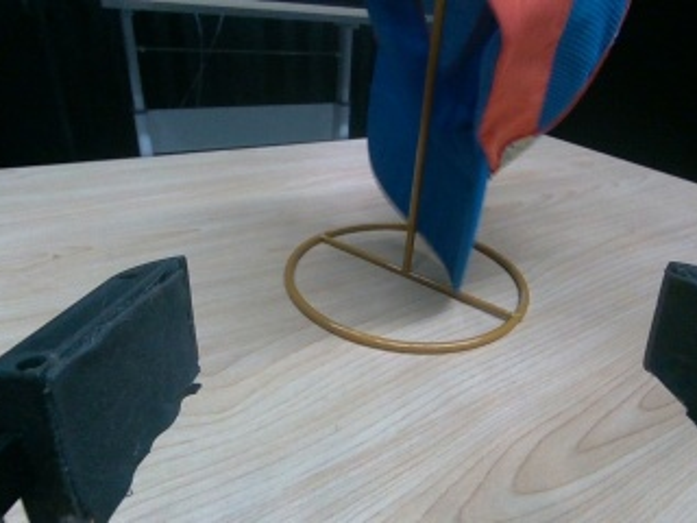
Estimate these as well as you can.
(1) From the camera, how far is the hanging cap @ (458, 131)?
Solution: approximately 24.9 cm
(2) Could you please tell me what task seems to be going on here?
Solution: Reaching for a fabric item on a stand
(3) Range to pixel (390, 125)?
Solution: approximately 30.1 cm
(4) What's the range from the camera to pixel (131, 31)?
Solution: approximately 143.4 cm
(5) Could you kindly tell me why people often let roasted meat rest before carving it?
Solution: Resting helps the meat keep more of its juices when it is cut.
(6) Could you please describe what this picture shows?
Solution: A blue and orange fabric item, which looks like a cap, hangs on a thin gold-coloured stand with a round base on a light wood-grain table, with dark gripper fingers at either side.
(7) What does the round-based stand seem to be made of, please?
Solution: Gold-coloured metal
